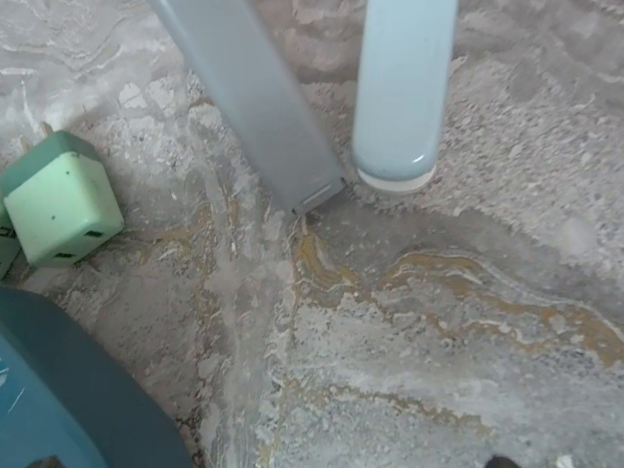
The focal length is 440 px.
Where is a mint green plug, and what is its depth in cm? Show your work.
Position in the image: (56, 187)
Opposite edges: (12, 219), (108, 180)
Span in the image = √((108 − 12)² + (219 − 180)²) = 104 px
Actual span ≈ 4.4 cm
Depth = focal length × actual span / span in the image = 440 × 4.4 / 104 = 18.6 cm
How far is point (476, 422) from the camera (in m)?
0.15
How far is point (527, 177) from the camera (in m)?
0.16
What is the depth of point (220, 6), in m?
0.13
